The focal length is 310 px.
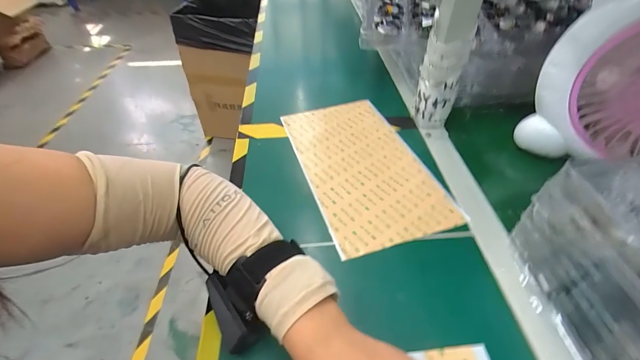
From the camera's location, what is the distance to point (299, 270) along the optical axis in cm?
25.1

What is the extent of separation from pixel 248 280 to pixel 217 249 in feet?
0.137

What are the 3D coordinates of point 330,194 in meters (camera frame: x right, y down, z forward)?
(0.015, 0.020, 0.417)

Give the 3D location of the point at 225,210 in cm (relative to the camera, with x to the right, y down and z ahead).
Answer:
(-8.5, 2.8, 28.2)

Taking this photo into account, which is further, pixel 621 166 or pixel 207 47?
pixel 207 47

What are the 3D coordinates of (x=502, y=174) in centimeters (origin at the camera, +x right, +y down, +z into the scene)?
(32.6, -1.0, 55.3)

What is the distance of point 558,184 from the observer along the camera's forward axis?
0.288 meters

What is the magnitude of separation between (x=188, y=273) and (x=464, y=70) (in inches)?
44.42

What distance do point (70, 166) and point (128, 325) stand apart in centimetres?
110.1

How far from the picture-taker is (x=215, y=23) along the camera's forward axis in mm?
1373

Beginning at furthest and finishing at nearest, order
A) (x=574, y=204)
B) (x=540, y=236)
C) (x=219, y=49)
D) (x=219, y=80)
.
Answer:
(x=219, y=80) > (x=219, y=49) > (x=540, y=236) > (x=574, y=204)

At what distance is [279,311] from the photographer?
0.233m

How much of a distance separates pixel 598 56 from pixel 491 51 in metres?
0.185

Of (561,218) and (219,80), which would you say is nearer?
(561,218)

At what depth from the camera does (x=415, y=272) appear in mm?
369

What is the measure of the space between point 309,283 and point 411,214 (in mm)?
193

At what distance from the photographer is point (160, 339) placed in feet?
3.304

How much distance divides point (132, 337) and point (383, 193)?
3.557ft

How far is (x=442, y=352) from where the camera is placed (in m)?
0.279

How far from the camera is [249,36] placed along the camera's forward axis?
135.6 cm

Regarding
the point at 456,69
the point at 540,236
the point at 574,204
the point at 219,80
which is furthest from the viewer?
the point at 219,80

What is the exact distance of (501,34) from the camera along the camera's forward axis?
55.4cm

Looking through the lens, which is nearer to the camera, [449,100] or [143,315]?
[449,100]
